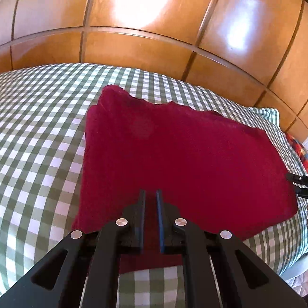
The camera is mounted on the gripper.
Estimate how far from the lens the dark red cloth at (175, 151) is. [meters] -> 0.170m
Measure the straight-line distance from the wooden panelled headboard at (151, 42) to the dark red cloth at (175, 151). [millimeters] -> 432mm
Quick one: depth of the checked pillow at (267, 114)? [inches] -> 21.5in
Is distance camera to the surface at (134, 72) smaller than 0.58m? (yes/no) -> yes
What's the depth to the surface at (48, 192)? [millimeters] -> 126mm
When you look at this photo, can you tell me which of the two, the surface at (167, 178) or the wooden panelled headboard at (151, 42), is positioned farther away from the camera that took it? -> the wooden panelled headboard at (151, 42)
